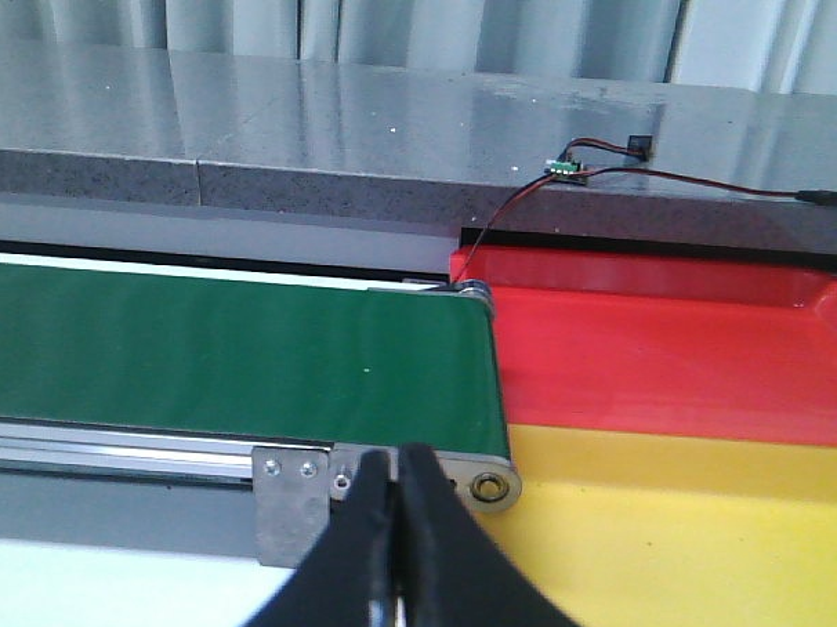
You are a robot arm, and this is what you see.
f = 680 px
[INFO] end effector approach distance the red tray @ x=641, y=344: 374mm
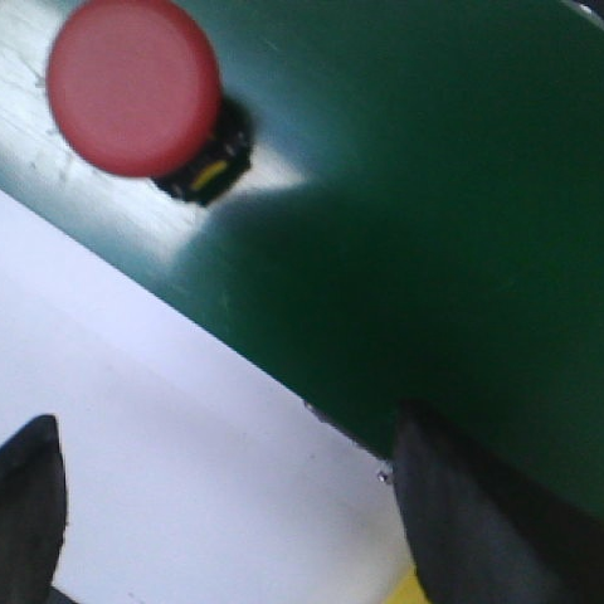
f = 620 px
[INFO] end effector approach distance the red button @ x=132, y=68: 21mm
